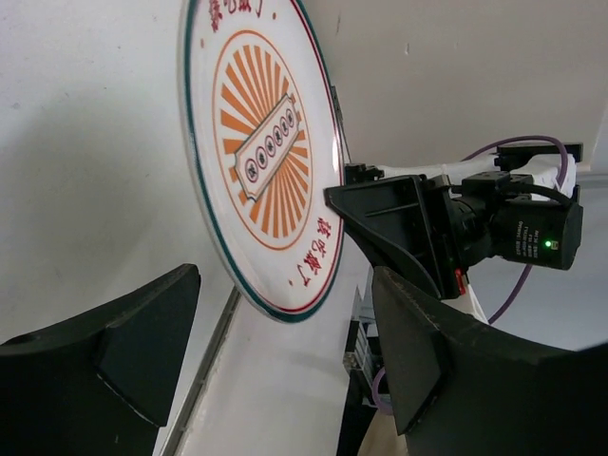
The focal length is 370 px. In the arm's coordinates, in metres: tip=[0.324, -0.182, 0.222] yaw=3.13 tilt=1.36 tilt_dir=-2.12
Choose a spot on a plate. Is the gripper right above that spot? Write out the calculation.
Plate: at (261, 142)
Going straight down, the gripper lands at: (255, 273)
Offset right in the picture ≈ 0.020 m
Offset up in the picture ≈ 0.064 m
Picture right, in the arm's axes = (cos(yaw), sin(yaw)) = (cos(3.13), sin(3.13)) = (-1.000, 0.012)
Picture up, in the arm's axes = (-sin(yaw), cos(yaw)) = (-0.012, -1.000)
Move = offset right × picture right + offset up × picture up = 0.020 × (-1.000, 0.012) + 0.064 × (-0.012, -1.000) = (-0.021, -0.064) m
New position = tip + move = (0.324, -0.182) + (-0.021, -0.064) = (0.303, -0.246) m
Distance to move = √((-0.021)² + (-0.064)²) = 0.067 m
Lined up (within 0.02 m)? 0.067 ≥ 0.02, so no
